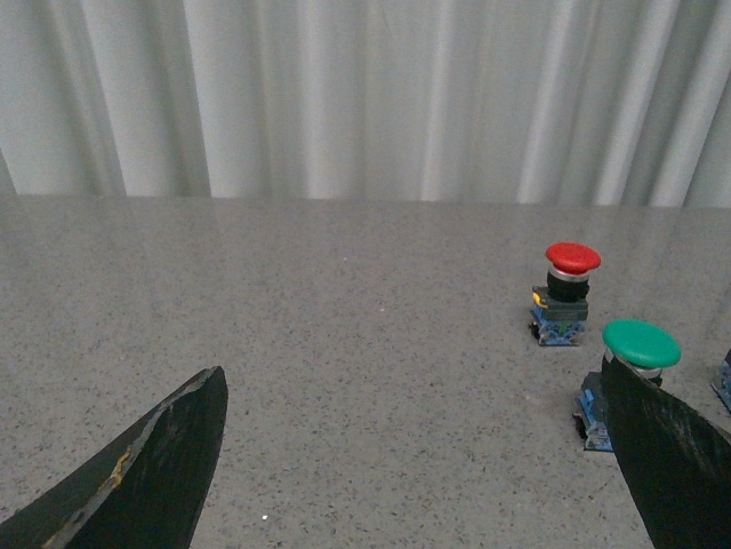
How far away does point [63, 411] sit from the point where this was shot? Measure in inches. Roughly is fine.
12 inches.
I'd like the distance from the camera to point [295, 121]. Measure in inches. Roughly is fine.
25 inches.
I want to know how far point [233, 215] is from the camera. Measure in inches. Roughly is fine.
24 inches.
